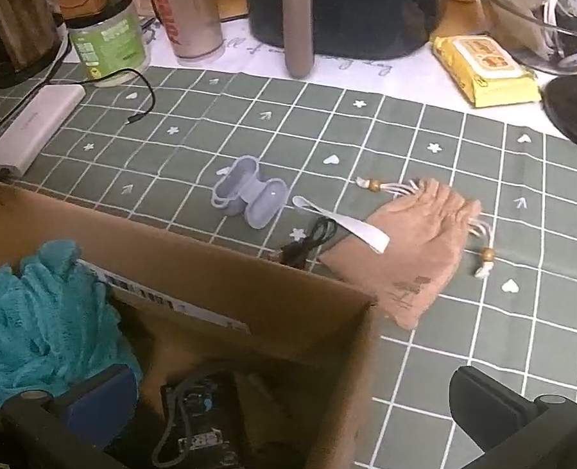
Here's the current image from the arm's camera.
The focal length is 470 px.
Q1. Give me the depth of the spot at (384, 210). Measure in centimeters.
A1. 42.6 centimeters

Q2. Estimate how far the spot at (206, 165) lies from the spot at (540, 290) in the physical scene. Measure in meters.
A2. 0.349 meters

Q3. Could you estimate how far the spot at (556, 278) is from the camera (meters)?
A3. 0.373 meters

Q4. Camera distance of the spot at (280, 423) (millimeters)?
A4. 318 millimeters

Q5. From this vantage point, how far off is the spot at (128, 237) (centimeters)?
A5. 24.3 centimeters

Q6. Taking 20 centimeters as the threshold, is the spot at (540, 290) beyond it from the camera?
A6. Yes

